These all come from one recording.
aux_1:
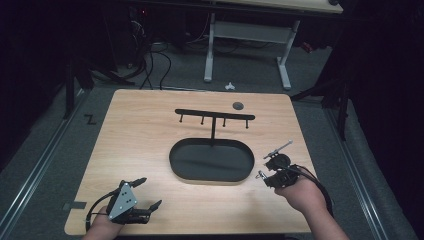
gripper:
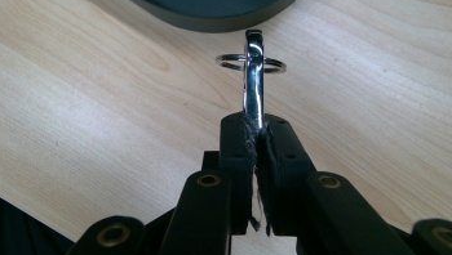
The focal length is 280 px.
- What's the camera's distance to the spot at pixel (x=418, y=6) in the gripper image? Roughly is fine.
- approximately 178 mm
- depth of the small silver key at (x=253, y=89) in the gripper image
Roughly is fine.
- approximately 90 mm
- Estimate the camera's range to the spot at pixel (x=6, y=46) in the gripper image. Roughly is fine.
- approximately 189 mm
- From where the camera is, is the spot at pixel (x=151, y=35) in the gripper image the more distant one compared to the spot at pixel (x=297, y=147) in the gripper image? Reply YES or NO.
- YES
